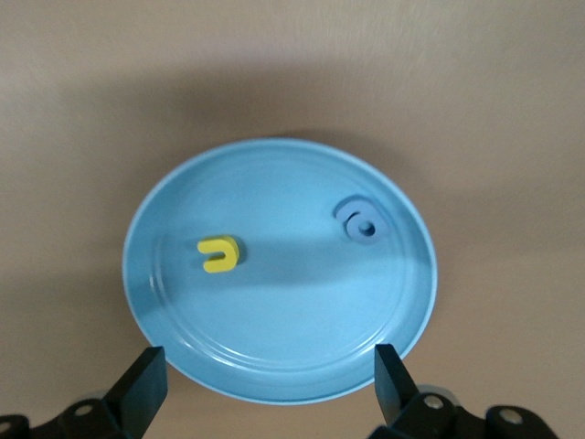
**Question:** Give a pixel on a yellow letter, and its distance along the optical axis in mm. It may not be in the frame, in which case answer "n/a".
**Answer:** (234, 254), 232 mm

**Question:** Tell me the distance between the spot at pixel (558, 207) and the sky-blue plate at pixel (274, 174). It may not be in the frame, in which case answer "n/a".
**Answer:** about 180 mm

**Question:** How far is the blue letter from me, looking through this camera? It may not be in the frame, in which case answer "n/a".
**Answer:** about 224 mm

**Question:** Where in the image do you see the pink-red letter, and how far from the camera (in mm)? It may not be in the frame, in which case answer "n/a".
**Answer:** n/a

